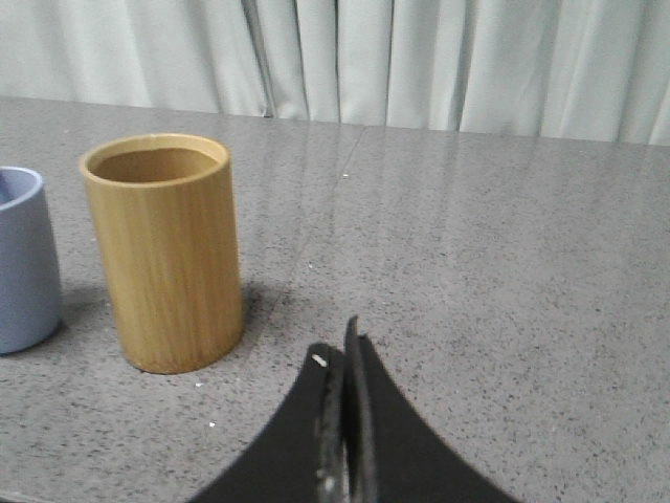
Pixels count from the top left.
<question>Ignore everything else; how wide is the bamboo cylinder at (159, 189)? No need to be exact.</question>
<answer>8 centimeters</answer>
